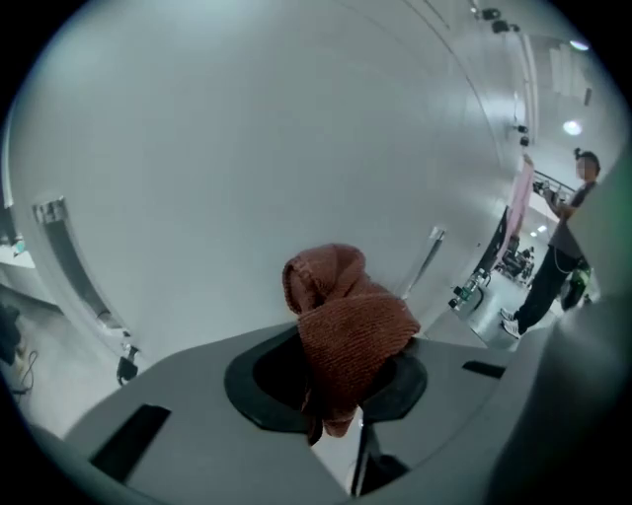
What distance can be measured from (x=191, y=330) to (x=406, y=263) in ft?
0.558

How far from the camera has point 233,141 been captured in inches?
1.49

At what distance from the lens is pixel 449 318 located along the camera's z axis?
30.31 inches

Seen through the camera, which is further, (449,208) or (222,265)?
(449,208)

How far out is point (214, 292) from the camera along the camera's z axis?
0.212 feet

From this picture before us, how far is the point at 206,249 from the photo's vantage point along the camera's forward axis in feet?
0.173

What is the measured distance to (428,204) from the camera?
0.089m

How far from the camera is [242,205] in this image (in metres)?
0.050

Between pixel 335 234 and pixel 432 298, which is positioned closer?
pixel 335 234

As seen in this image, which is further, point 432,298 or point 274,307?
point 432,298

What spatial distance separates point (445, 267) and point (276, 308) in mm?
234

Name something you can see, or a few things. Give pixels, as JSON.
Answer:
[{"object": "pale grey locker door", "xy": [246, 148]}, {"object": "person", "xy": [559, 247]}, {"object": "rust-brown knitted cloth", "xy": [347, 320]}]

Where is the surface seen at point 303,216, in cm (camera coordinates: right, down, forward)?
(-0.6, -1.5, 6.2)

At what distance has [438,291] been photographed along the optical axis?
0.766 feet

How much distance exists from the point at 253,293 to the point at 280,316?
30 mm

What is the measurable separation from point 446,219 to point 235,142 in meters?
0.164

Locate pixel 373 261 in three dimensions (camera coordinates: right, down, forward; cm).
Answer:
(3.8, 0.7, 9.8)

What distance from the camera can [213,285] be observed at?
63 mm
